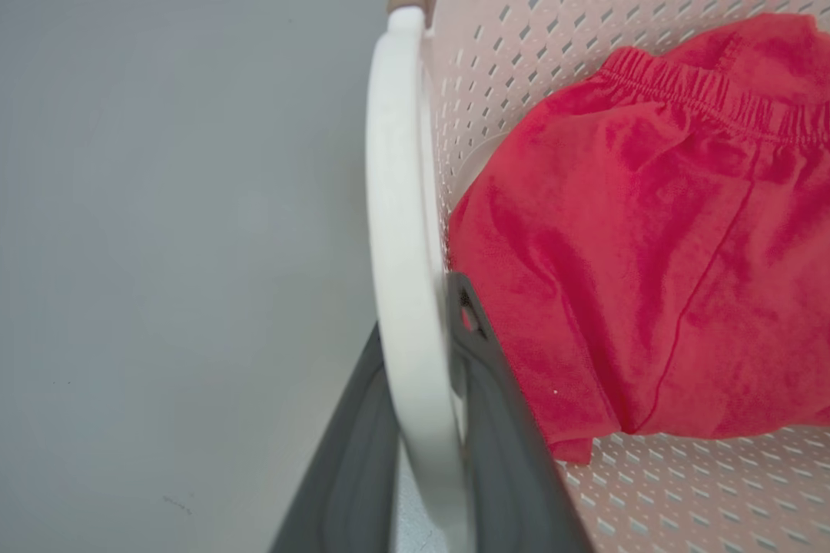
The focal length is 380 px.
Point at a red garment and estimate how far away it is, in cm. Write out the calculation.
Position in the image: (682, 254)
Edges: (659, 55), (718, 439)
Size in pixels = sqrt((718 - 659)^2 + (439 - 55)^2) = 389 px
True size: about 18.3 cm
Distance = focal length * true size / size in pixels = 380 * 18.3 / 389 = 17.9 cm
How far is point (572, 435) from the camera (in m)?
0.180
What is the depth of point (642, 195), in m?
0.183
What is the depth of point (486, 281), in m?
0.186
